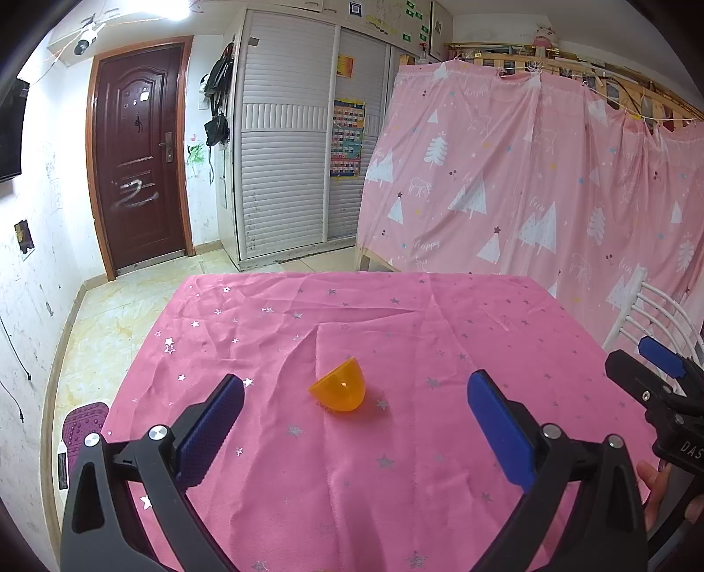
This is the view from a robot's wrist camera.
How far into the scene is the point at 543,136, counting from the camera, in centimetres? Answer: 82.5
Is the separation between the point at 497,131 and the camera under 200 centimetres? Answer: Yes
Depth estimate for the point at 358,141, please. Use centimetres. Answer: 205.6
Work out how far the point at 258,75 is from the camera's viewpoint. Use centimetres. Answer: 124.9
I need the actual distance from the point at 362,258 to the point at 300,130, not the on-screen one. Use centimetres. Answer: 106.4
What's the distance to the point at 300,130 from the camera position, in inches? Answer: 65.4
